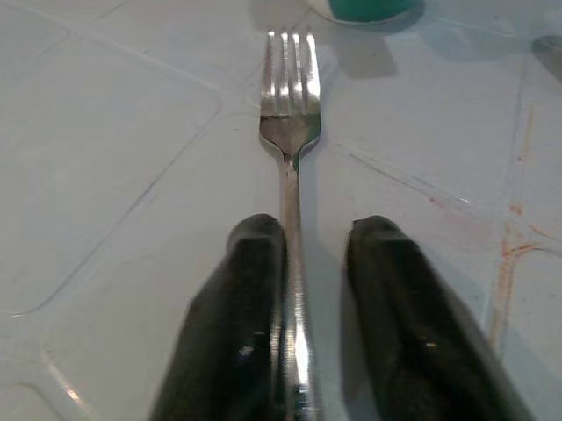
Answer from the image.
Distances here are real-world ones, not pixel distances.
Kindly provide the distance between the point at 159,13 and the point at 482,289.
Estimated: 20.0 cm.
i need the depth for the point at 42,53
Around 17.4 cm.
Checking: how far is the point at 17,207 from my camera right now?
Maybe 11.8 cm.
